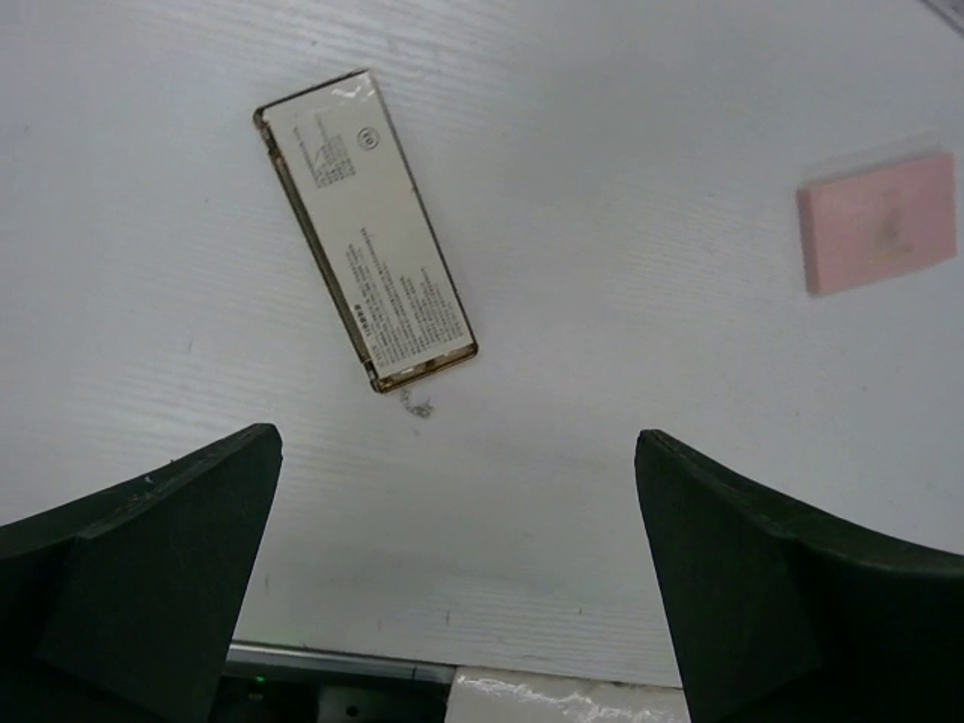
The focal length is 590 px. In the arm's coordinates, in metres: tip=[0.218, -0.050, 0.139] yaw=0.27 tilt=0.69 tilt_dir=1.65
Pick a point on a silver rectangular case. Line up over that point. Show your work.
Silver rectangular case: pixel (365, 229)
Where the gripper would land: (422, 354)
Offset right in the picture ≈ -0.024 m
Offset up in the picture ≈ 0.054 m
Picture right, in the arm's axes = (cos(yaw), sin(yaw)) = (cos(0.27), sin(0.27)) = (0.964, 0.267)
Picture up, in the arm's axes = (-sin(yaw), cos(yaw)) = (-0.267, 0.964)
Move = offset right * picture right + offset up * picture up = -0.024 * (0.964, 0.267) + 0.054 * (-0.267, 0.964) = (-0.038, 0.046) m
Goal = tip + move = (0.218, -0.050) + (-0.038, 0.046) = (0.180, -0.004) m
Length of the move = sqrt((-0.038)^2 + 0.046^2) = 0.060 m
Already lined up (within 0.02 m)? 0.060 >= 0.02, so no
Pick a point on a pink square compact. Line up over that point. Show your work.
Pink square compact: pixel (877, 222)
Where the gripper would land: (422, 354)
Offset right in the picture ≈ 0.217 m
Offset up in the picture ≈ 0.061 m
Picture right, in the arm's axes = (cos(yaw), sin(yaw)) = (cos(0.27), sin(0.27)) = (0.964, 0.267)
Picture up, in the arm's axes = (-sin(yaw), cos(yaw)) = (-0.267, 0.964)
Move = offset right * picture right + offset up * picture up = 0.217 * (0.964, 0.267) + 0.061 * (-0.267, 0.964) = (0.193, 0.117) m
Goal = tip + move = (0.218, -0.050) + (0.193, 0.117) = (0.411, 0.067) m
Length of the move = sqrt(0.193^2 + 0.117^2) = 0.226 m
Already lined up (within 0.02 m)? 0.226 >= 0.02, so no
